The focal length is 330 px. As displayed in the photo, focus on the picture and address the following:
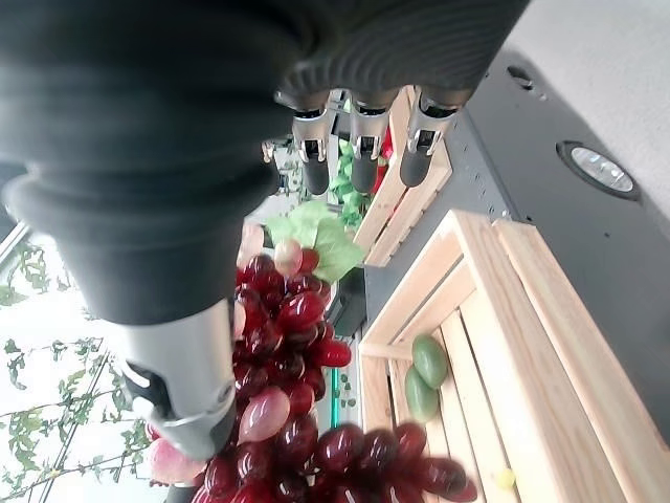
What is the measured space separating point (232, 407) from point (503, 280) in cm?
33.7

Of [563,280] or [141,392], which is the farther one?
[563,280]

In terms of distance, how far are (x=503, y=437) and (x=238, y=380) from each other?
1.383 ft

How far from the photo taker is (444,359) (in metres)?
0.56

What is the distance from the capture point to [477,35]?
7.3cm

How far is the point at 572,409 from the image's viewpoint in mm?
264

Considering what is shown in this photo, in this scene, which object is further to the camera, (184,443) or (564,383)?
(564,383)

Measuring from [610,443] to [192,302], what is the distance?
0.34 metres

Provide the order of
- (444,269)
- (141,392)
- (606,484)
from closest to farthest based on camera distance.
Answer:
(141,392) < (606,484) < (444,269)

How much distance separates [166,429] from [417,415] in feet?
1.87

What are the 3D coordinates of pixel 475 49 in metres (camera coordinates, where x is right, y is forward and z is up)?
(0.037, 0.078, 0.052)

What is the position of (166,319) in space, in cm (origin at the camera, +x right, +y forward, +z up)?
(-3.0, 6.6, -1.0)

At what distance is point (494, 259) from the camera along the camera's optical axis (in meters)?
0.37

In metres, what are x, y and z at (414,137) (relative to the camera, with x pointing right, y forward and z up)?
(0.048, 0.168, 0.066)

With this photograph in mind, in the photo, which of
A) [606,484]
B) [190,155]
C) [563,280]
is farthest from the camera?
[563,280]

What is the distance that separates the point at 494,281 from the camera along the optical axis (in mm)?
343

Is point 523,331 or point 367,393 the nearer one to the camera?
point 523,331

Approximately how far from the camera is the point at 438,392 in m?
0.57

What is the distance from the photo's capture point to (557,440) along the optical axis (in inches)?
9.44

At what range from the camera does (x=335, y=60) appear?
7.4 centimetres

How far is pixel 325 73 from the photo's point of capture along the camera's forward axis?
0.265 feet

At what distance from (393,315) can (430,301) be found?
7.1 centimetres
